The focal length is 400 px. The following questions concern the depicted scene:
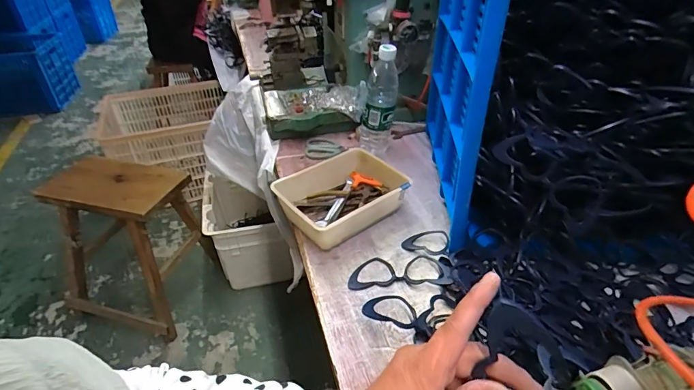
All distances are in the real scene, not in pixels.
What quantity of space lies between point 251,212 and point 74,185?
742 mm

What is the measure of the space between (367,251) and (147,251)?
0.846 metres

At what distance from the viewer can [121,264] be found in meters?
1.625

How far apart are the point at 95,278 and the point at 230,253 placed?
57.1cm

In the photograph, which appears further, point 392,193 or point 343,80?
point 343,80

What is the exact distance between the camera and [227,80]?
2030 millimetres

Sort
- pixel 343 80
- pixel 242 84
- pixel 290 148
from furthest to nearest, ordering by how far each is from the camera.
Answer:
pixel 242 84 → pixel 343 80 → pixel 290 148

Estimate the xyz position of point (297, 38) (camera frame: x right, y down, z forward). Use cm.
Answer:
(-12.4, -39.3, 100.6)

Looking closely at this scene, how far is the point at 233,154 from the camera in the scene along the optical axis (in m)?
1.334

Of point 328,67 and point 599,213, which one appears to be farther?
point 328,67

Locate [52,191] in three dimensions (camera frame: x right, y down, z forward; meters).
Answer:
(-0.848, -0.011, 1.152)

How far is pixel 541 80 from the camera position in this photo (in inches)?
20.93

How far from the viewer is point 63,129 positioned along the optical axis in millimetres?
2404

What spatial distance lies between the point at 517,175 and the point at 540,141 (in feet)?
0.315

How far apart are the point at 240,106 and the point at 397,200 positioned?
0.669 m

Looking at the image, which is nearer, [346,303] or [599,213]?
[599,213]

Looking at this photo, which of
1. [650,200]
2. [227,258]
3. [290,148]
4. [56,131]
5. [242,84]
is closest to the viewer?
[650,200]

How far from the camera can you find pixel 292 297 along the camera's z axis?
1.403 m

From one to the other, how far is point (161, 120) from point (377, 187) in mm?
1763

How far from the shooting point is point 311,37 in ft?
3.297

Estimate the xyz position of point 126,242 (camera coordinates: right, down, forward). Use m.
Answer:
(-0.877, 0.188, 1.593)

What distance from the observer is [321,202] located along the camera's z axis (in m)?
0.720

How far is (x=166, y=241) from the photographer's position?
5.608ft
